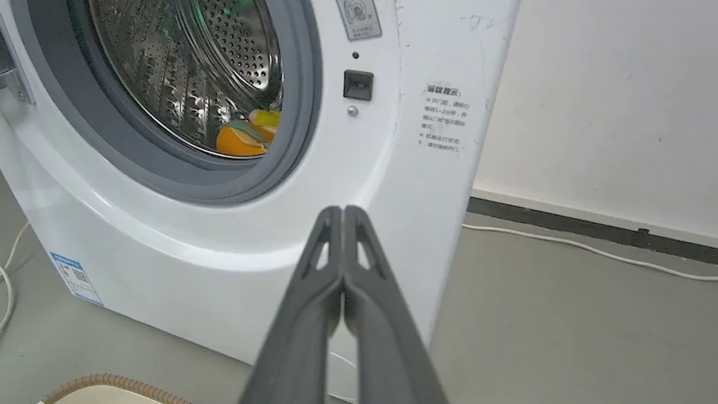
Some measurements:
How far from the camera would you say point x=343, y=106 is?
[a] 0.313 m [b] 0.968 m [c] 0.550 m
[a] 0.313 m
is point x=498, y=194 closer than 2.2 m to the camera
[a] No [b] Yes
[b] Yes
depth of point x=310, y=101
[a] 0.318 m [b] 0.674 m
[a] 0.318 m
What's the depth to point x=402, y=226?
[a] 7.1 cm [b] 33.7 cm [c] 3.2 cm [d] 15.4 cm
[b] 33.7 cm
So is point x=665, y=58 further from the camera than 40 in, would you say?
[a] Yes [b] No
[b] No
